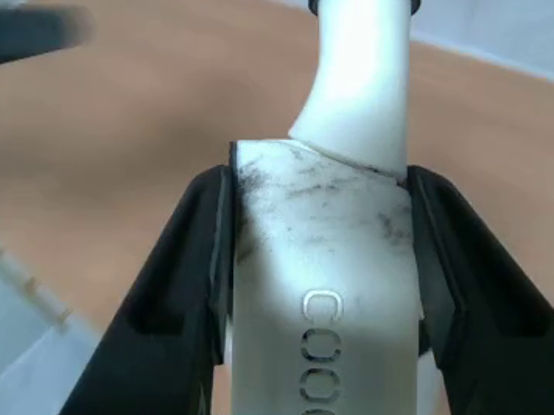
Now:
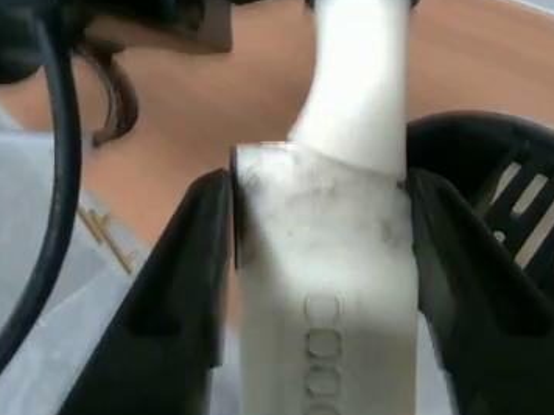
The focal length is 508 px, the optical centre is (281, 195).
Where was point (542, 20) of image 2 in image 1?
[433, 50]
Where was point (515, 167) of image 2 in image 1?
hidden
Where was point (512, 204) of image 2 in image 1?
hidden
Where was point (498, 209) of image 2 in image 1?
hidden
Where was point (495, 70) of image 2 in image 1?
hidden
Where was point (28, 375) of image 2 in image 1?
out of view
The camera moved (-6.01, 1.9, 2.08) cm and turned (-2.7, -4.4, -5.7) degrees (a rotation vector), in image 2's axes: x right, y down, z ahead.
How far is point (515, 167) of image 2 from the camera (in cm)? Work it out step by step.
Match in image 1: hidden, so can't triangulate
Estimated depth ≈ 28.5 cm
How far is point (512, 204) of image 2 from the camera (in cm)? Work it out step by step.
Match in image 1: hidden, so can't triangulate
Estimated depth ≈ 27.3 cm
